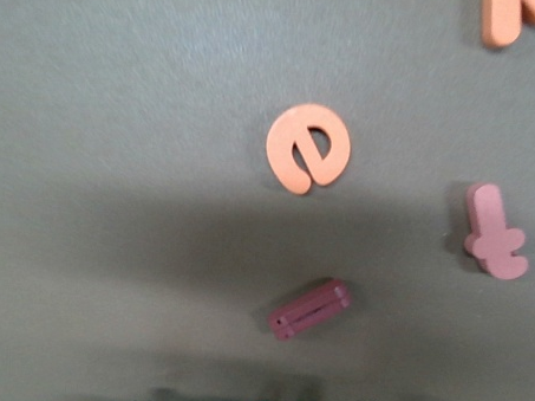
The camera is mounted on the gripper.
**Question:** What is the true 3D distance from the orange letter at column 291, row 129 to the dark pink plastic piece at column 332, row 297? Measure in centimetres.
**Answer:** ~5.6 cm

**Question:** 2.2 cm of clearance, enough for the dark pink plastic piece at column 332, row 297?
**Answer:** yes

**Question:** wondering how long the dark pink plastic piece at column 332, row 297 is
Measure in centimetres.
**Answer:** ~2.9 cm

